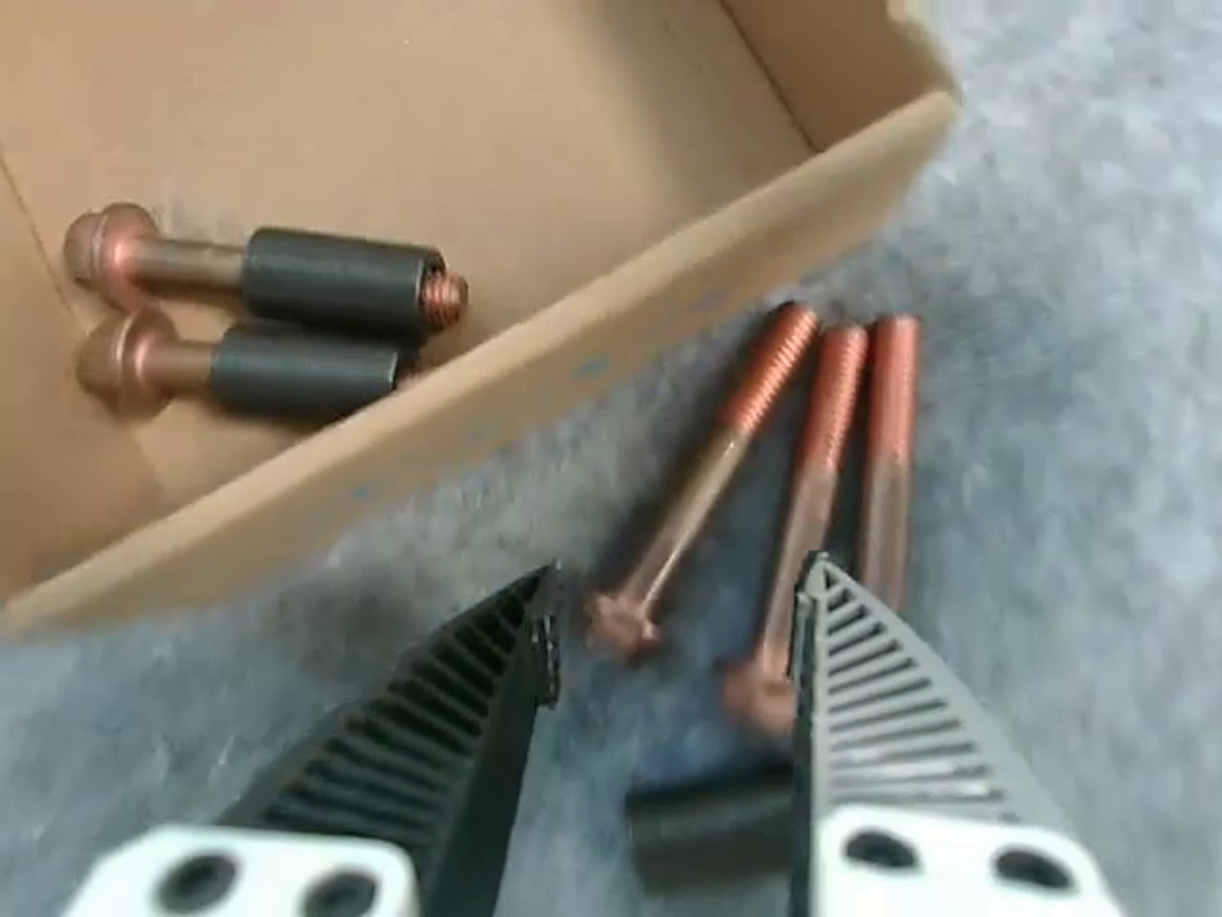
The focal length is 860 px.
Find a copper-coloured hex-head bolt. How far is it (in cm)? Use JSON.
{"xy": [621, 612], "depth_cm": 16.0}
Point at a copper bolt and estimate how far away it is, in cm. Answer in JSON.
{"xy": [898, 335], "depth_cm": 16.7}
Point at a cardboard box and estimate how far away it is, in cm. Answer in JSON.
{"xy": [625, 167], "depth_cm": 18.0}
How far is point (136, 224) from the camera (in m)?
0.177
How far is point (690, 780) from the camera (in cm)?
16.4
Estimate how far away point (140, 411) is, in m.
0.175
